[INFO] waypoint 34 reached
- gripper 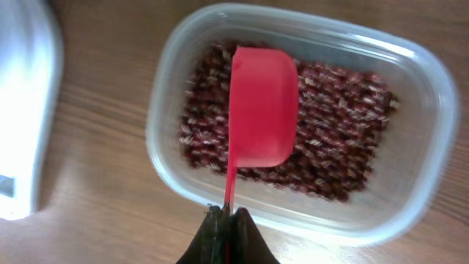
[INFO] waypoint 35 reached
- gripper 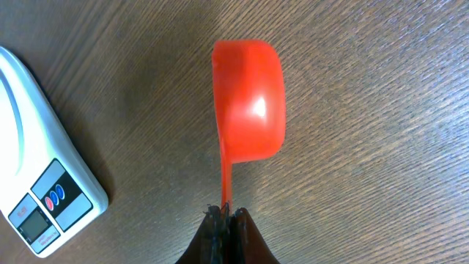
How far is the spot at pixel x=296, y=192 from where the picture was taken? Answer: 14.5 centimetres.
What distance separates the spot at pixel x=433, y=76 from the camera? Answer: 10.8 centimetres.
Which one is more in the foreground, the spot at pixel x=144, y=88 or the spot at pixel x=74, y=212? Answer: The spot at pixel x=144, y=88.
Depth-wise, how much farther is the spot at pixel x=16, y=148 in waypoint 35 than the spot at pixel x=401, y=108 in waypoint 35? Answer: 10.1 centimetres.
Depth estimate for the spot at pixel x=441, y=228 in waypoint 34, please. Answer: 19.2 centimetres.
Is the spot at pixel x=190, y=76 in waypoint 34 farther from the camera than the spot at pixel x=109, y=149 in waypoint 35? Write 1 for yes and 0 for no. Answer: 0
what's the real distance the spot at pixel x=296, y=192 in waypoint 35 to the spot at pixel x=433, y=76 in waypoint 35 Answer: 9.0 centimetres.
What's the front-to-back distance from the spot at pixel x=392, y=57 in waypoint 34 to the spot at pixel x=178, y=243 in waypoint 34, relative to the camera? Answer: 7.8 centimetres.
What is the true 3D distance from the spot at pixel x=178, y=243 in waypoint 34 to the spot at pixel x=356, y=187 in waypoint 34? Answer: 16.5 centimetres.
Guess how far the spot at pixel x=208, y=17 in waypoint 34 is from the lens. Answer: 13.3 centimetres.
